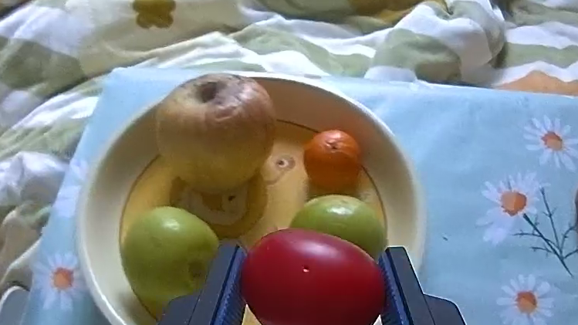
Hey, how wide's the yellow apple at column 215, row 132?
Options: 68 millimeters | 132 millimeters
68 millimeters
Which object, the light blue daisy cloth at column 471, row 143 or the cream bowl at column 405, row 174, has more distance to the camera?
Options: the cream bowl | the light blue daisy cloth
the light blue daisy cloth
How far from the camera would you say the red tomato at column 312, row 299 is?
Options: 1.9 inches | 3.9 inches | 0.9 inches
3.9 inches
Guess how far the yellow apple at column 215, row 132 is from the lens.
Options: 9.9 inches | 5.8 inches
9.9 inches
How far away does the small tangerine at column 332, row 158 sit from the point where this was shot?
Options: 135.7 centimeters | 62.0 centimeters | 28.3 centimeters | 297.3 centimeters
28.3 centimeters
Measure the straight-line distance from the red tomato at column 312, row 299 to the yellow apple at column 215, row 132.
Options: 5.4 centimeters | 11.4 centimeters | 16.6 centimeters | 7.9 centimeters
16.6 centimeters
